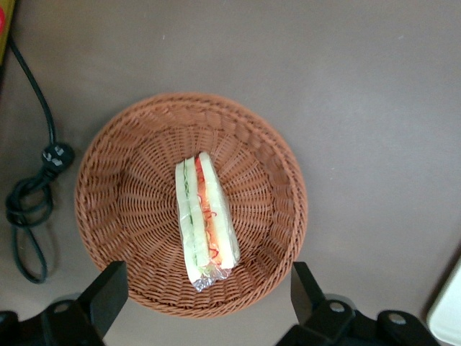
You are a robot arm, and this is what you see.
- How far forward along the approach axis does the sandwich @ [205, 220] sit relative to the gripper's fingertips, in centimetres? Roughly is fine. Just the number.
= 14
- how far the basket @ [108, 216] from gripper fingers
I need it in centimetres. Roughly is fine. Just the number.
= 27
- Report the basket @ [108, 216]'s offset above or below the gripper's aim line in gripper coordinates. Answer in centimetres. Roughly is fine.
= down: 4
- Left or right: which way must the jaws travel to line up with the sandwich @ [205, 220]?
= left
